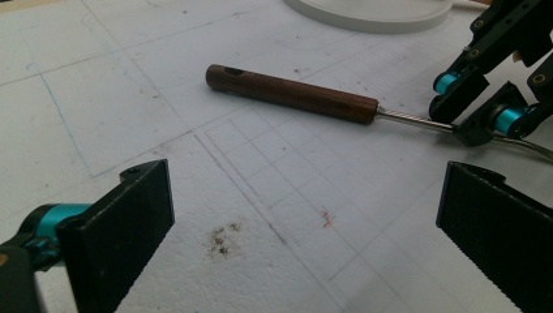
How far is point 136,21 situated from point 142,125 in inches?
6.10

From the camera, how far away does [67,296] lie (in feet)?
0.364

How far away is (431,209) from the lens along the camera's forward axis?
16.1cm

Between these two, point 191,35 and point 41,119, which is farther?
point 191,35

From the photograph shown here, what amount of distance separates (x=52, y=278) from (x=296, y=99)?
0.164 m

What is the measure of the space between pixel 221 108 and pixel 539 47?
0.217 meters

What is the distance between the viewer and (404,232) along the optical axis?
151 millimetres

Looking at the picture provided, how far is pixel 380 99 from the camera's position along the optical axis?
0.221m

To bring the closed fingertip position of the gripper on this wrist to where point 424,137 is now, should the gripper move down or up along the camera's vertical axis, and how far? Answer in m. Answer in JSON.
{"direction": "up", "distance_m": 0.021}

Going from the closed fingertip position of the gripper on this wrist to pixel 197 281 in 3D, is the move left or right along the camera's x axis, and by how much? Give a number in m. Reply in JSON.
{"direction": "left", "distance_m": 0.046}

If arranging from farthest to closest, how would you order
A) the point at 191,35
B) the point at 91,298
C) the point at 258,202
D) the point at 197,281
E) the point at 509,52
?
the point at 191,35
the point at 509,52
the point at 258,202
the point at 197,281
the point at 91,298

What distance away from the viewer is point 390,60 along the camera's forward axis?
259mm

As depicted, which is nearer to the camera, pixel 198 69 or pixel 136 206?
pixel 136 206

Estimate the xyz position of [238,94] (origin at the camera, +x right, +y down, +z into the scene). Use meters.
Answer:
(-0.029, -0.047, 0.216)

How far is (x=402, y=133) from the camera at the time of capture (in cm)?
19.9

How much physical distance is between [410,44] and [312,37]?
9.7 centimetres

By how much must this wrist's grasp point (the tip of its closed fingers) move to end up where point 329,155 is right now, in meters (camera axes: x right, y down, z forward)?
(0.024, -0.008, 0.069)

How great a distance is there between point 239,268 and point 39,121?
170mm

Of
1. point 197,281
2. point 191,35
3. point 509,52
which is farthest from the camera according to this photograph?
point 191,35

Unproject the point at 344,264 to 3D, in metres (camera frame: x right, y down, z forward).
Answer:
(0.034, 0.053, 0.139)

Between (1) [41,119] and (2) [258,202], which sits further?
(1) [41,119]

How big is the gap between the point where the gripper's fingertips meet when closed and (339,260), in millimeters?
56

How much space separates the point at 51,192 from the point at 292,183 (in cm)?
13.5

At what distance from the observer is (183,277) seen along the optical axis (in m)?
0.131

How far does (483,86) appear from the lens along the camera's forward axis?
0.190 m

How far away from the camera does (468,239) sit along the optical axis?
0.082 m

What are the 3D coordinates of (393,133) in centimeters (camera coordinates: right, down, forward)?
(8.2, -1.6, 19.8)
